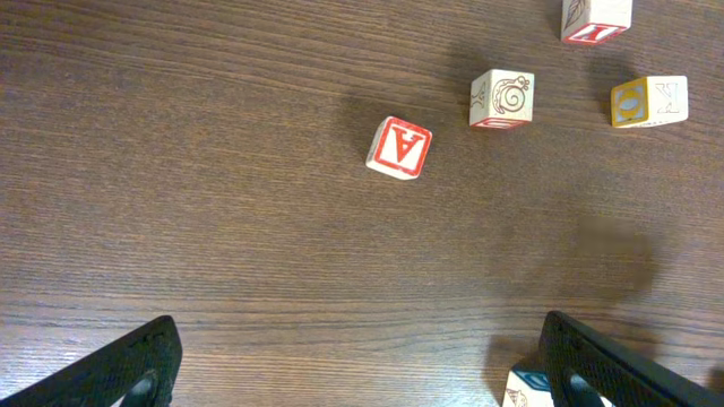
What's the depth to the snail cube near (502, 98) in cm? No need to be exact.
Maybe 23 cm.
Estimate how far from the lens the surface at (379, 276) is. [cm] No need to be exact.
Its depth is about 25 cm.
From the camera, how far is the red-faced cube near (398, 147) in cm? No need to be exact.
Around 22 cm.
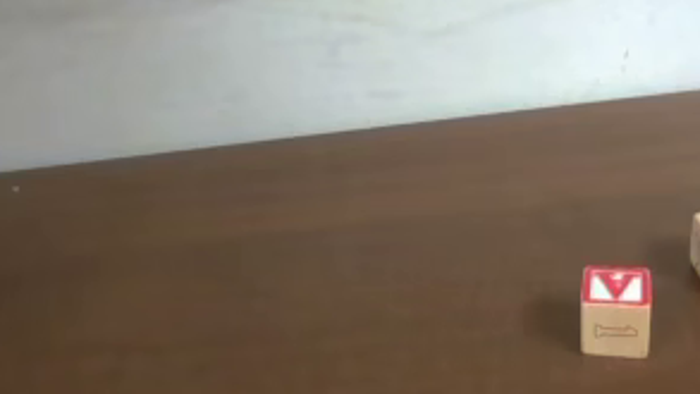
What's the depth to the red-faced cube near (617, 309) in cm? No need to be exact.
Maybe 34 cm.
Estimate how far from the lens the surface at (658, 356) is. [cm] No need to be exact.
Its depth is about 35 cm.
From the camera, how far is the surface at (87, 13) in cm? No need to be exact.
Around 62 cm.
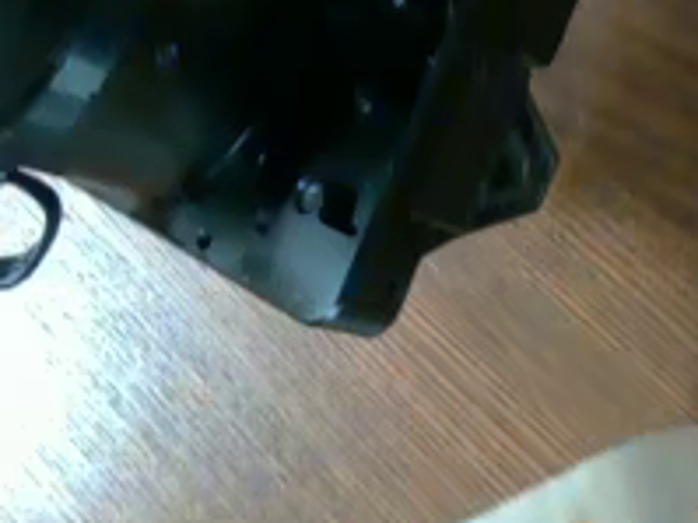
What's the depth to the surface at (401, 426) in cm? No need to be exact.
Maybe 28 cm.
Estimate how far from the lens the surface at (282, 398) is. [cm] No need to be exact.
Its depth is about 29 cm.
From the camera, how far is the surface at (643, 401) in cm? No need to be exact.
Around 25 cm.
